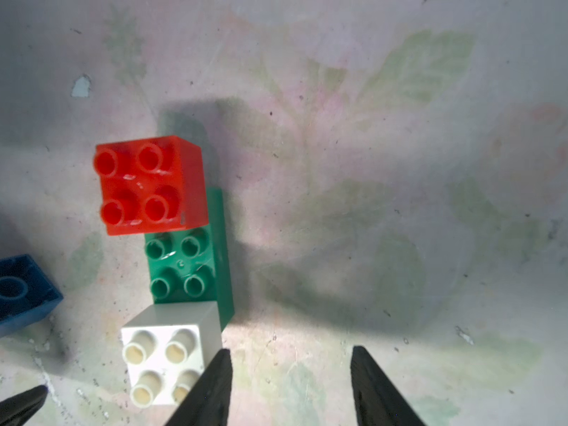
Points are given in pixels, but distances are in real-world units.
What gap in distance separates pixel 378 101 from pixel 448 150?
39 millimetres

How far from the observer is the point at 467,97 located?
0.110 metres

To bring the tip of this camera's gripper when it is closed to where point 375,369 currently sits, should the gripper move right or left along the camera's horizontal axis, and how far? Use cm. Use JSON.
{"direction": "right", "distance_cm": 3.0}

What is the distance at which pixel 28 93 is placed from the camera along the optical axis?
13.0 centimetres

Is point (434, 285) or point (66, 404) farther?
point (66, 404)

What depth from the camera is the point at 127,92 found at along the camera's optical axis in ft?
0.409

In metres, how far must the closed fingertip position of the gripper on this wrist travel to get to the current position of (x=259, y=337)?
0.037

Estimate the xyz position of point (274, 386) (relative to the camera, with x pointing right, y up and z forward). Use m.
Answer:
(-0.005, -0.088, 0.128)

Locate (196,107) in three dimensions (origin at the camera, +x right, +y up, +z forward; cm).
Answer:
(-4.4, 4.9, 12.2)

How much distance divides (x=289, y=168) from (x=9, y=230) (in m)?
0.163

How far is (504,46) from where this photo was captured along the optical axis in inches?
4.25

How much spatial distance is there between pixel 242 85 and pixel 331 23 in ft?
0.162

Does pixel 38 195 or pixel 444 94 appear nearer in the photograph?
pixel 444 94

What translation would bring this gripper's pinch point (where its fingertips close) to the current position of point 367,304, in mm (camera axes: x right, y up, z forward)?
(42, 9, 26)

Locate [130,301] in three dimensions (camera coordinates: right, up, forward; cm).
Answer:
(-8.5, -4.6, 13.2)

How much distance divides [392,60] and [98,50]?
147 mm

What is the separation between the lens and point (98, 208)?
13.0 centimetres

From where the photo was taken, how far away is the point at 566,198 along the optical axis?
4.30 inches

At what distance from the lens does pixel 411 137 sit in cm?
11.3

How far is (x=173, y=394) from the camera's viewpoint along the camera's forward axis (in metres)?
0.083

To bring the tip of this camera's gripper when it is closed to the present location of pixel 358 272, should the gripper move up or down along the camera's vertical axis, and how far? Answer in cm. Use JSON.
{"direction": "up", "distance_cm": 2.4}

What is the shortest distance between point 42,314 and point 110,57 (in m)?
0.134

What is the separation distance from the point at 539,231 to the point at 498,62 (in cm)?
7.4

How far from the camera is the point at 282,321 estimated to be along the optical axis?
0.410ft

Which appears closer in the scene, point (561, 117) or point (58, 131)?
point (561, 117)
